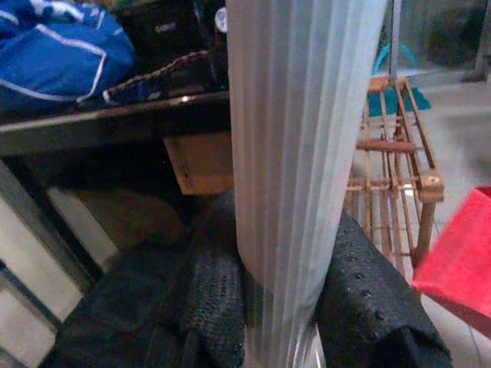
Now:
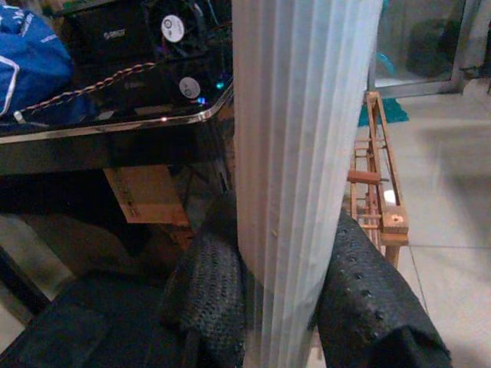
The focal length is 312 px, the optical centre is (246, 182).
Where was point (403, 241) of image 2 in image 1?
[441, 197]
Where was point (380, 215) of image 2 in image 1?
[417, 177]
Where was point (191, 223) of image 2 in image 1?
hidden
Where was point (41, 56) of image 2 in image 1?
[113, 46]
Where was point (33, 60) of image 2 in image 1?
[108, 50]
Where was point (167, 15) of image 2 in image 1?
[220, 8]
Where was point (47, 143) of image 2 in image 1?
[132, 116]
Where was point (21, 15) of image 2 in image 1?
[97, 12]
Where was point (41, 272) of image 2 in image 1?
[96, 246]
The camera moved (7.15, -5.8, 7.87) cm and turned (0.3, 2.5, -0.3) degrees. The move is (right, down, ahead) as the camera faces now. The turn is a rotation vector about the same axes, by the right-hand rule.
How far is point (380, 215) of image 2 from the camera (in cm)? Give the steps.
Match in image 1: (417, 177)
Lens distortion: small
With the camera's turn undone = (417, 177) rotated by (-0.3, -2.5, 0.3) degrees = (400, 180)
Disparity in y = 180 − 215 = -35 px
Pixels from centre = 180 − 182 = -2 px
Depth = (focal length × move down − pixels from centre × move ahead) / disparity = (312 × (-5.8) − (-2) × 7.87) / (-35) = (-1809.6 − (-15.74)) / (-35) = -1793.86 / (-35) = 51.3 cm
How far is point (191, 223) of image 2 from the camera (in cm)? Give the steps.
Match in image 1: hidden, so can't triangulate
Depth ≈ 50.4 cm
